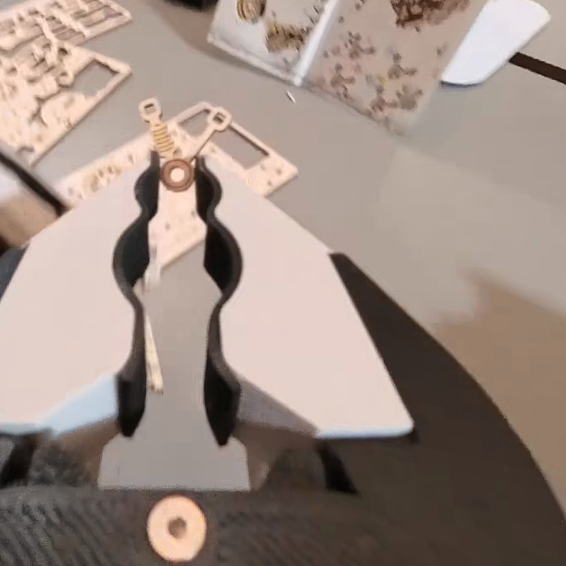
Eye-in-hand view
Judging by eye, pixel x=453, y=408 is 77 millimetres from the camera.
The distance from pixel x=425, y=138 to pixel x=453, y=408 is 290 millimetres.
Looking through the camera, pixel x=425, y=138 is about 333 millimetres away.
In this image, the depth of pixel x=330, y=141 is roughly 320 millimetres.
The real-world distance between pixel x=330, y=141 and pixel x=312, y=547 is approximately 293 millimetres.
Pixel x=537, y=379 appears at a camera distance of 252 millimetres.
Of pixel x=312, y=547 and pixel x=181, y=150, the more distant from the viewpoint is pixel x=181, y=150.
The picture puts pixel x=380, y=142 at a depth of 325 millimetres.
